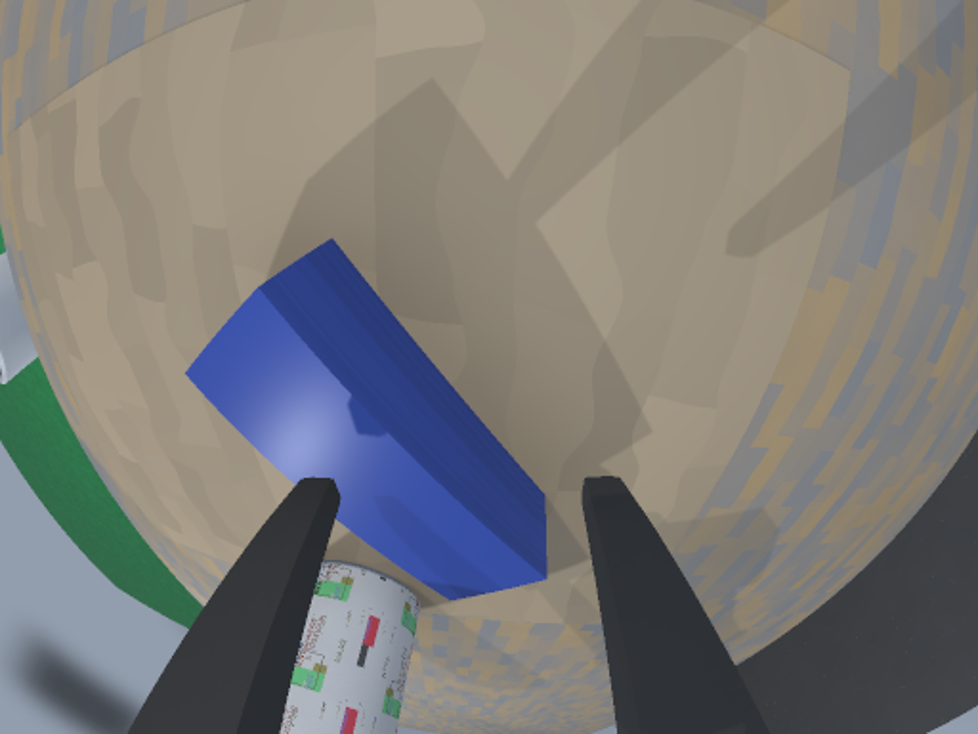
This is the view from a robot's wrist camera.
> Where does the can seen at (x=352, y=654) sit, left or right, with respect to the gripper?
Left
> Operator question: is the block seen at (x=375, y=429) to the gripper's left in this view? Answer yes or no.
Yes
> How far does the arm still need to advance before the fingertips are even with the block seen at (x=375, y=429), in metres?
0.010 metres
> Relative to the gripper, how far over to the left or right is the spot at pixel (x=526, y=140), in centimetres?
1.6 centimetres to the right
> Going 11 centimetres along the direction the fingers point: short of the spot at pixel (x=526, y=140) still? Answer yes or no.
No
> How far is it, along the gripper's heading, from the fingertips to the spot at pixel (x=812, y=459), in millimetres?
38 millimetres
